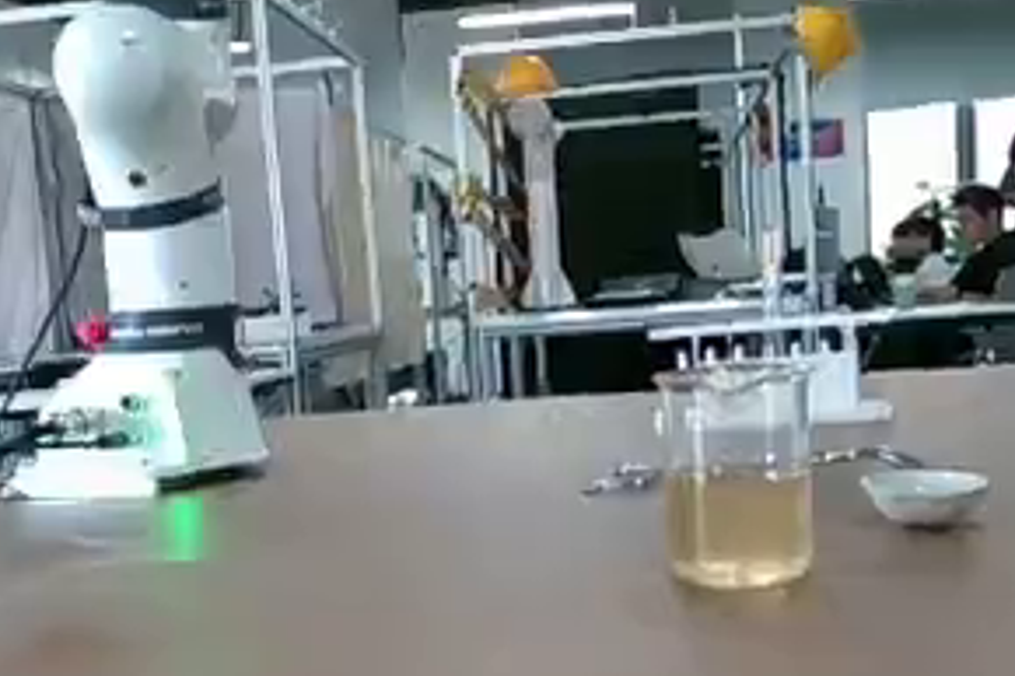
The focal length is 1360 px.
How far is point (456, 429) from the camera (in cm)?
152.1
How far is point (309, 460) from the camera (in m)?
1.313
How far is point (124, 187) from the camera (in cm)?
113.4
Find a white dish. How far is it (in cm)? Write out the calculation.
Position in the image: (932, 499)
Opposite edges: (873, 499), (985, 499)
Size in the image = 985 - 873 = 112 px
Actual size: about 5.8 cm
Depth = focal length * actual size / size in the image = 1360 * 5.8 / 112 = 70.4 cm
